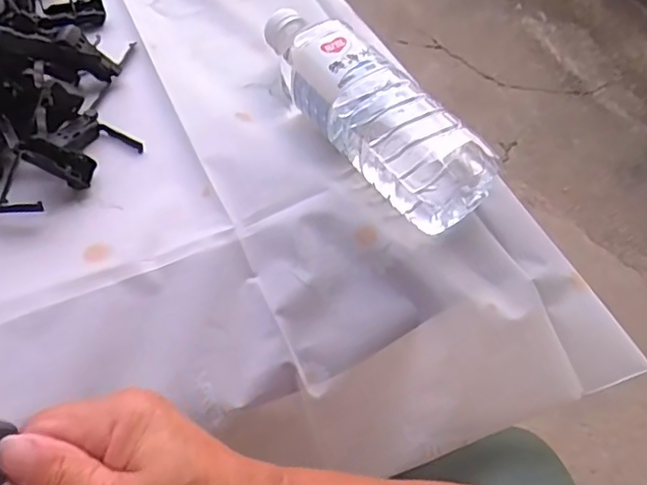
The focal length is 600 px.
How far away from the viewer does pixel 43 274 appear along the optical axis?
355mm

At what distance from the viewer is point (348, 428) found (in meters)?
0.340

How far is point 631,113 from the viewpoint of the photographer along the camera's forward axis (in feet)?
4.569

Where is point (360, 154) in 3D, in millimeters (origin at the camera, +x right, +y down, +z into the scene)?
(25, -59, 403)

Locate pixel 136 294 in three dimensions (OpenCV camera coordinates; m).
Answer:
(-0.111, 0.031, 0.352)

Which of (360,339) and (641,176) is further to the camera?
(641,176)

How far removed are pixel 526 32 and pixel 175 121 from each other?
1.338 metres

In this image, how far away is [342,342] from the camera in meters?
0.352

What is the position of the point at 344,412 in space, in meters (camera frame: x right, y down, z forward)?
(0.012, 0.097, 0.341)

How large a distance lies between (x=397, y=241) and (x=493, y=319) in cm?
7.5

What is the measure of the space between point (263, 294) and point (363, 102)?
0.465 feet

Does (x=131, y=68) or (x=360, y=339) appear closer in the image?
(x=360, y=339)

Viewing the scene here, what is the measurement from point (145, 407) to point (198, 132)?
0.747ft

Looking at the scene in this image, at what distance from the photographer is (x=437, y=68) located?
1.353 metres

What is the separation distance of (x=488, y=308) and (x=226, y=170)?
7.58 inches

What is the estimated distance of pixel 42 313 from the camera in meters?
0.340

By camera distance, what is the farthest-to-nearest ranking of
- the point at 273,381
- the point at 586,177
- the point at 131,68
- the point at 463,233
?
1. the point at 586,177
2. the point at 131,68
3. the point at 463,233
4. the point at 273,381

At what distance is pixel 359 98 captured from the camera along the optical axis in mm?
393

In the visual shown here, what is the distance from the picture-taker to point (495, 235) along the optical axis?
0.400 metres

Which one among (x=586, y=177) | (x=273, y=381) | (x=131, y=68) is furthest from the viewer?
(x=586, y=177)

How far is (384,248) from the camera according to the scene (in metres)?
0.377

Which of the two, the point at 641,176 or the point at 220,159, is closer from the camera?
the point at 220,159

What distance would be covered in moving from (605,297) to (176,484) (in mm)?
987
